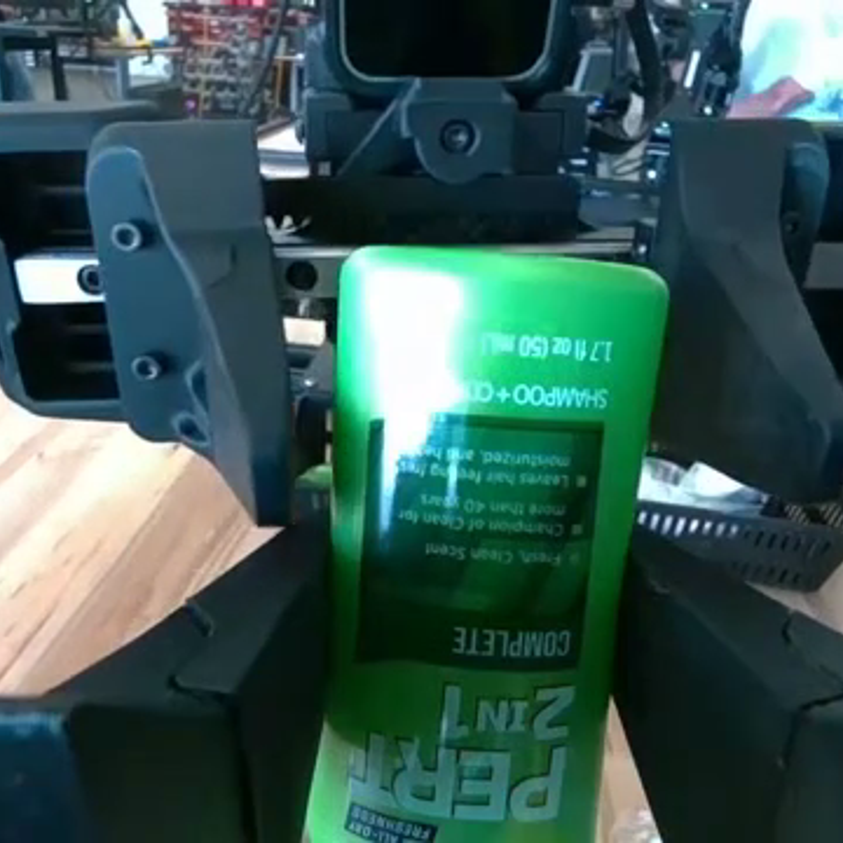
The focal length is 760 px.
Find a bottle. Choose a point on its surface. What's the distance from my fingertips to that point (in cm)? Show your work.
Where the fingertips would meet: pixel (463, 560), depth ≈ 11.0 cm
Bottle: pixel (488, 563), depth ≈ 8.7 cm
Forward = object depth - fingertip depth = 8.7 - 11.0 = -2.3 cm
Right of the fingertips ≈ 0.1 cm
Down from the fingertips ≈ -0.4 cm
Total distance = sqrt(forward^2 + right^2 + down^2) = sqrt((-2.3)^2 + 0.1^2 + (-0.4)^2) = 2.3 cm
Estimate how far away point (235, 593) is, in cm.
7.8
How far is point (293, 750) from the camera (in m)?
0.080
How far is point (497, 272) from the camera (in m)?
0.083
